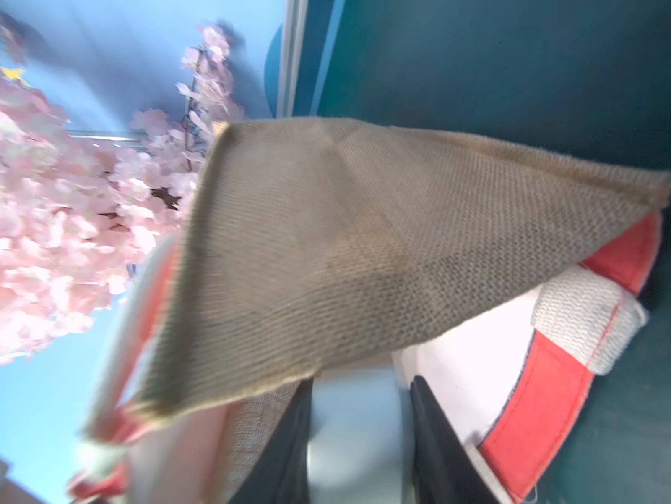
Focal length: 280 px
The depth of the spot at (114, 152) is 43.5 cm.
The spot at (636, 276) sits 11.1 cm from the camera.
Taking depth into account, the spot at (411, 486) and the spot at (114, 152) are 53.7 cm apart.
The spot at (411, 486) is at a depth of 7.5 cm.
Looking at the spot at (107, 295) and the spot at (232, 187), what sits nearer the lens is the spot at (232, 187).
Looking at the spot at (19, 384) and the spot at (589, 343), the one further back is the spot at (19, 384).
